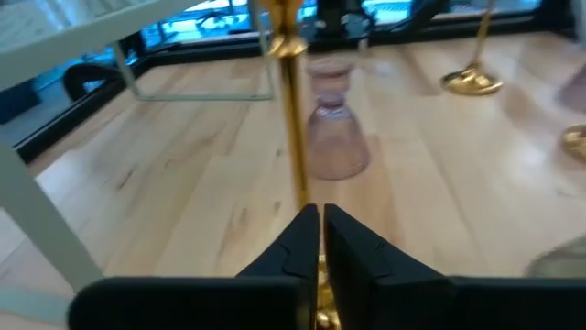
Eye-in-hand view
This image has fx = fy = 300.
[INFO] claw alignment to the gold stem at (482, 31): 21.1 cm to the right, then 8.8 cm up
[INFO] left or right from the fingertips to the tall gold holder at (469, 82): Right
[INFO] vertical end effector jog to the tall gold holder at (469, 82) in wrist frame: 3.0 cm up
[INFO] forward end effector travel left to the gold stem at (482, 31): 28.5 cm
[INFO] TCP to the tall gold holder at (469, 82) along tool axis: 28.8 cm
